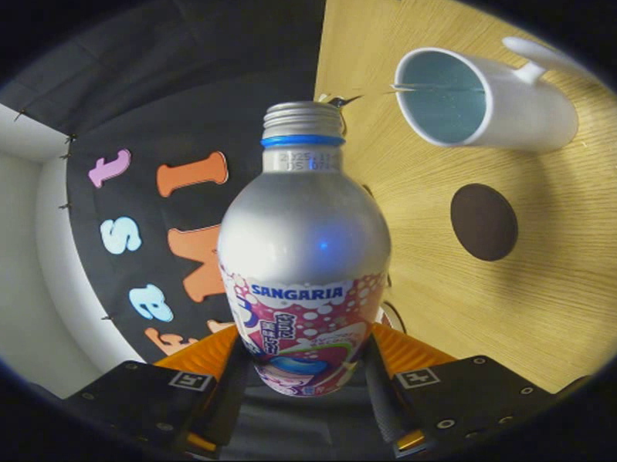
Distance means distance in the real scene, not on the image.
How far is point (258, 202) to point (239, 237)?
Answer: 0.014 m.
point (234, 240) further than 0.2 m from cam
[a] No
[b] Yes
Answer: [a]
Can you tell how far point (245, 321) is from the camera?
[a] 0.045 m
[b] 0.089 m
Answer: [b]
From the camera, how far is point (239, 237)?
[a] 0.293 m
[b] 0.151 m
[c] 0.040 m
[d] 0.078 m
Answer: [d]
